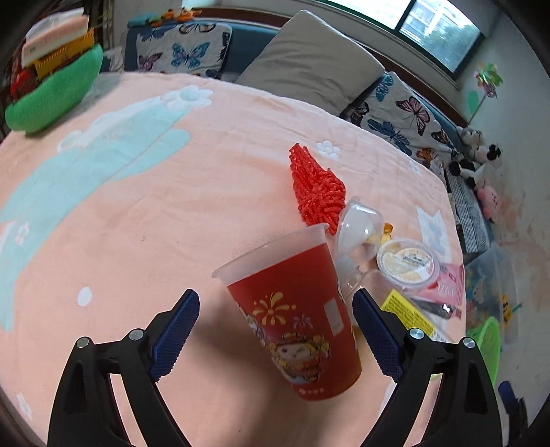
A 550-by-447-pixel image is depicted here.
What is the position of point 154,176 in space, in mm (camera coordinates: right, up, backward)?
(-137, 65, -208)

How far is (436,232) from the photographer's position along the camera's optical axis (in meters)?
0.294

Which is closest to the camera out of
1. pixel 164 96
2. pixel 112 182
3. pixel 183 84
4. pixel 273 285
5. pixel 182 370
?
pixel 273 285

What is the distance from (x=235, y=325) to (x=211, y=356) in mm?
34

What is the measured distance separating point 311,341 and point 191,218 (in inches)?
6.09

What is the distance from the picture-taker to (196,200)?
0.206 m

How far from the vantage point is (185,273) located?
172 mm

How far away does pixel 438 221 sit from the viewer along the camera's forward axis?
309 millimetres

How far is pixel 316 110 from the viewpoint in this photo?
1.149 ft

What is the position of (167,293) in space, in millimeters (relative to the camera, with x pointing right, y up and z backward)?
(-91, -51, -160)

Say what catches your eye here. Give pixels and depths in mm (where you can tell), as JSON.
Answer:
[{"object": "green cushion", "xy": [55, 93]}, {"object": "pink blanket", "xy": [138, 213], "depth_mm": 185}, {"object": "red printed cup", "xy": [296, 320], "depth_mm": 112}, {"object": "sealed yellow tub", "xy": [407, 263], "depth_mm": 176}, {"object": "clear dome lid", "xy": [358, 227]}, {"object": "red mesh net", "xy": [316, 189]}]

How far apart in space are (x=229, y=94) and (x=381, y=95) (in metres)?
0.822

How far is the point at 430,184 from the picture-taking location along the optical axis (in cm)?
36.1

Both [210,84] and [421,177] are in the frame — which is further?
[421,177]

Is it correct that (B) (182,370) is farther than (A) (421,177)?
No

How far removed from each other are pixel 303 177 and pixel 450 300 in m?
0.225

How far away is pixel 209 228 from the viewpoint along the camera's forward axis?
0.644ft

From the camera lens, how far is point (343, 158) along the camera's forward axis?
0.298 meters
